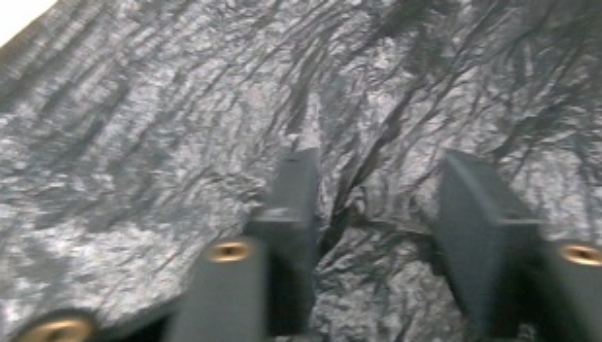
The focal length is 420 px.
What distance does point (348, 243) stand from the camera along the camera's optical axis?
0.108 metres

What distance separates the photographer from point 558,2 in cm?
15.7

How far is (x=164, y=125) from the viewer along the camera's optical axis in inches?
5.93

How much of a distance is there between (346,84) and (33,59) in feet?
0.414

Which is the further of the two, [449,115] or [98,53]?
[98,53]

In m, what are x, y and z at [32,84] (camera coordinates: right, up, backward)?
(-0.103, 0.033, -0.169)

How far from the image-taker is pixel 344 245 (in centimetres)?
10.7

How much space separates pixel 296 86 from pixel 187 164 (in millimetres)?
45

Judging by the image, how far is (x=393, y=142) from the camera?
0.126 meters

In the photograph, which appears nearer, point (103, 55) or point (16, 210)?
point (16, 210)

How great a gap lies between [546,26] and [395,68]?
6.6 centimetres

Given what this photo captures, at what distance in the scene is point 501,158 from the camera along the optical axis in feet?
0.399

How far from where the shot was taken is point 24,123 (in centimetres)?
15.8

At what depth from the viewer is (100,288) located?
0.110 meters

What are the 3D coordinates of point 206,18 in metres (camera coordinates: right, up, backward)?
(-0.038, 0.062, -0.174)

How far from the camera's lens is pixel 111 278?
0.112m

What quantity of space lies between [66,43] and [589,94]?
20.1 centimetres

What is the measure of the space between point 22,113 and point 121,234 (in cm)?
7.2

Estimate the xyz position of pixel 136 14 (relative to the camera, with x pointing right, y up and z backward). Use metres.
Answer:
(-0.068, 0.065, -0.179)
